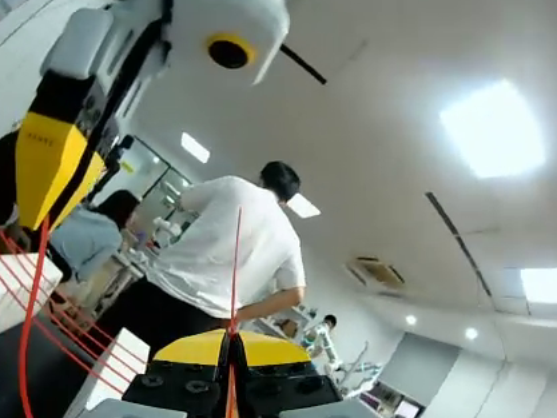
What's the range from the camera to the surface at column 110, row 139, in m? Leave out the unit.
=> 0.13
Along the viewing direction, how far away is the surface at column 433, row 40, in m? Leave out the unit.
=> 1.18
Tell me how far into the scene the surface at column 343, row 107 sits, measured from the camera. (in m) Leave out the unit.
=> 2.09
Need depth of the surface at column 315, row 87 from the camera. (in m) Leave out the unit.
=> 2.09
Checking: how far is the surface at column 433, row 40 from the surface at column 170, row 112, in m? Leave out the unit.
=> 4.11
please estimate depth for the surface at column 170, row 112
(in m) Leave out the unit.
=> 4.24
